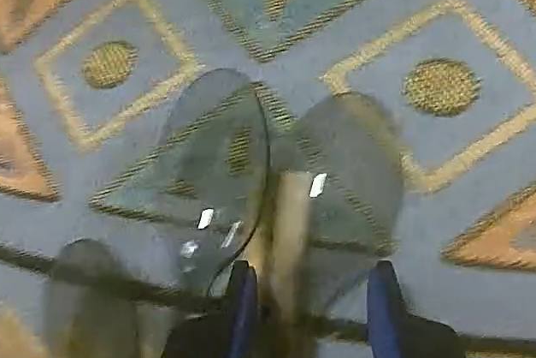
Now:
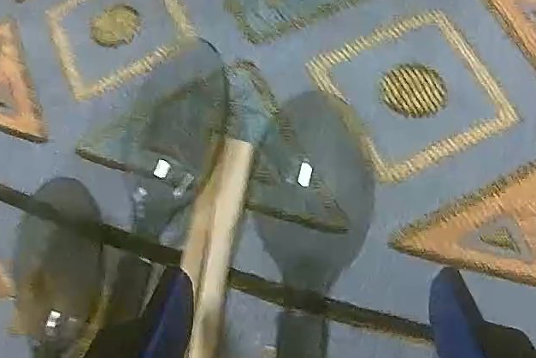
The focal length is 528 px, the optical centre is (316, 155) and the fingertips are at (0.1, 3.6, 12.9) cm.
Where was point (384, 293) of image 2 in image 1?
[445, 311]
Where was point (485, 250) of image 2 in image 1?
out of view
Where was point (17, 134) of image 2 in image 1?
[26, 196]
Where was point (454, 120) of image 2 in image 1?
[488, 112]
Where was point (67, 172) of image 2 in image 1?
[85, 231]
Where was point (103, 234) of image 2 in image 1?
[133, 290]
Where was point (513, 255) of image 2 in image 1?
out of view
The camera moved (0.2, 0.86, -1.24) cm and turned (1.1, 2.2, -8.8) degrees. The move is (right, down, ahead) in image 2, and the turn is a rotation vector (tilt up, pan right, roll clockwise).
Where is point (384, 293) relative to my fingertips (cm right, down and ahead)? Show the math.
In image 1: (445, 311)
Lens distortion: too large to triangulate
Estimated depth ≈ 14.1 cm
Right of the camera = (x − centre x) × depth ÷ focal length = (384 − 316) × 14.1 ÷ 528 = 1.8 cm
Down from the camera = (y − centre y) × depth ÷ focal length = (293 − 155) × 14.1 ÷ 528 = 3.7 cm
From the fingertips = (right, down, depth) − fingertips = (1.8, 3.7, 14.1) − (0.1, 3.6, 12.9) = (1.7, 0.1, 1.2) cm
Between the fingers? maybe
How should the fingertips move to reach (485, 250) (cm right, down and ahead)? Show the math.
In image 1: out of view, so can't triangulate
Estimated depth ≈ 14.1 cm
Right of the camera ≈ 4.7 cm
Down from the camera ≈ 2.7 cm
From the fingertips = (right, down, depth) − fingertips = (4.7, 2.7, 14.1) − (0.1, 3.6, 12.9) = (4.6, -0.9, 1.2) cm
Between the fingers? maybe
